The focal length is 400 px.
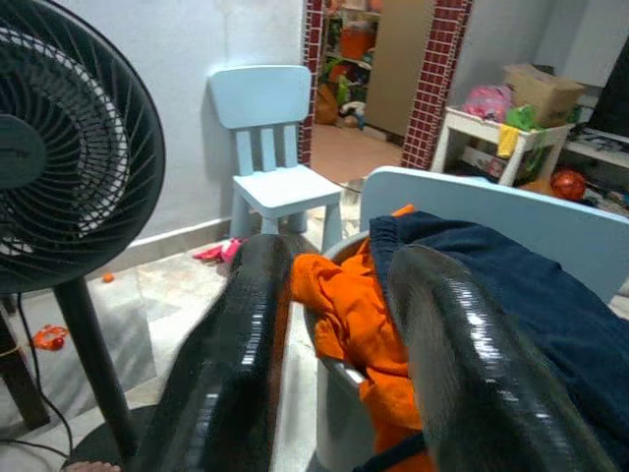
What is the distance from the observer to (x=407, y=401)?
0.970 feet

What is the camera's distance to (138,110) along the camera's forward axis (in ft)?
1.30

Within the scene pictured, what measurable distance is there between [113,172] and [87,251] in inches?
3.33

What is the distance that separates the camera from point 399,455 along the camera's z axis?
0.28 metres

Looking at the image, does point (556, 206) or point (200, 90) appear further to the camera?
point (200, 90)

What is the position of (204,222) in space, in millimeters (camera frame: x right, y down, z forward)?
(-414, -48, 1464)

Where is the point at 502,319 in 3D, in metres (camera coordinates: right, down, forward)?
(0.030, 0.014, 0.064)

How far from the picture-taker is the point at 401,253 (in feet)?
0.31

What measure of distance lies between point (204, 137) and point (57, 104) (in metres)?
1.00

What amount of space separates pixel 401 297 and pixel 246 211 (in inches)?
53.23

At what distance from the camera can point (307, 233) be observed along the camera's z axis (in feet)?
5.39

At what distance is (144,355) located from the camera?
105.4cm

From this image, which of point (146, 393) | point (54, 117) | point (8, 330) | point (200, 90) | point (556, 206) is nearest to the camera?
point (54, 117)

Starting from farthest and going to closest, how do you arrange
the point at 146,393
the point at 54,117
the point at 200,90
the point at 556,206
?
1. the point at 200,90
2. the point at 146,393
3. the point at 556,206
4. the point at 54,117

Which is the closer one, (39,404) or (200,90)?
(39,404)

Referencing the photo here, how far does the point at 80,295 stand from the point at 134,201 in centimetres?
22.7

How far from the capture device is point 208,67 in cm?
124.3

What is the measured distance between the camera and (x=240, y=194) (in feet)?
4.49

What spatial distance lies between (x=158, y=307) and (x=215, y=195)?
0.46 meters

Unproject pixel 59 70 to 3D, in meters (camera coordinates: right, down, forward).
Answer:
(-0.234, -0.150, 0.358)

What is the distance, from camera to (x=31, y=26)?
1.110ft

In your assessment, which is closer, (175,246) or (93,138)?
(93,138)
